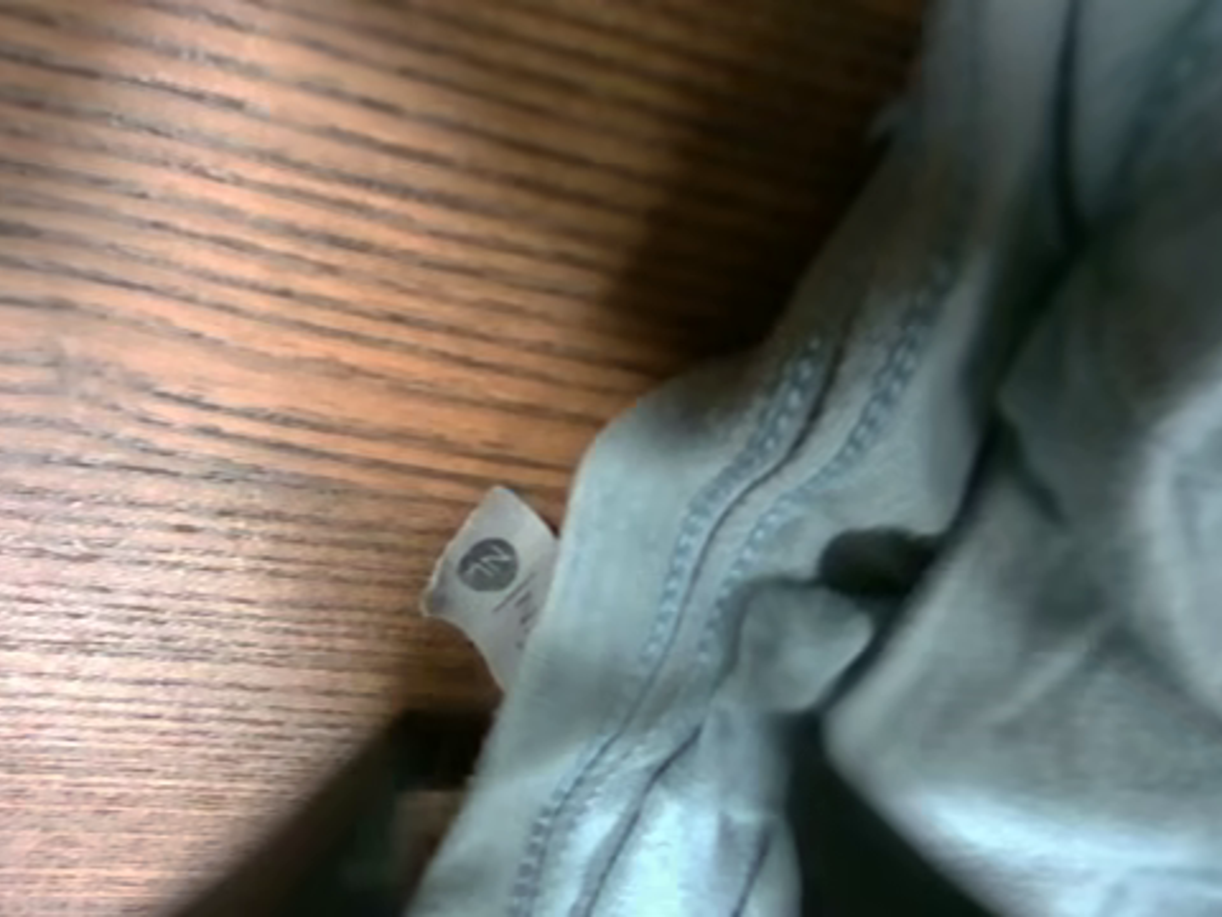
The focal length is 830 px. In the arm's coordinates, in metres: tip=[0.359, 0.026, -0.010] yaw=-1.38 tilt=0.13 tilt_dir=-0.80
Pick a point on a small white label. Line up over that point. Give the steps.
Small white label: pixel (490, 576)
Spot straight below the gripper: (588, 752)
Offset right in the image: about -0.011 m
Offset up in the image: about 0.022 m
Image right, in the arm's axes = (cos(yaw), sin(yaw)) = (cos(-1.38), sin(-1.38)) = (0.190, -0.982)
Image up, in the arm's axes = (-sin(yaw), cos(yaw)) = (0.982, 0.190)
Move = offset right * image right + offset up * image up = -0.011 * (0.190, -0.982) + 0.022 * (0.982, 0.190) = (0.020, 0.015) m
Target = tip + move = (0.359, 0.026) + (0.020, 0.015) = (0.379, 0.041) m
Distance to move = sqrt(0.020^2 + 0.015^2) = 0.025 m
Lined up before the move (within 0.02 m)? 0.025 >= 0.02, so no
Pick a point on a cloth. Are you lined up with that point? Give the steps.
Cloth: pixel (989, 533)
Spot straight below the gripper: (588, 752)
Offset right in the image: about 0.043 m
Offset up in the image: about 0.027 m
Image right, in the arm's axes = (cos(yaw), sin(yaw)) = (cos(-1.38), sin(-1.38)) = (0.190, -0.982)
Image up, in the arm's axes = (-sin(yaw), cos(yaw)) = (0.982, 0.190)
Move = offset right * image right + offset up * image up = 0.043 * (0.190, -0.982) + 0.027 * (0.982, 0.190) = (0.035, -0.037) m
Target = tip + move = (0.359, 0.026) + (0.035, -0.037) = (0.394, -0.011) m
Distance to move = sqrt(0.035^2 + (-0.037)^2) = 0.051 m
Lined up (within 0.02 m)? 0.051 >= 0.02, so no
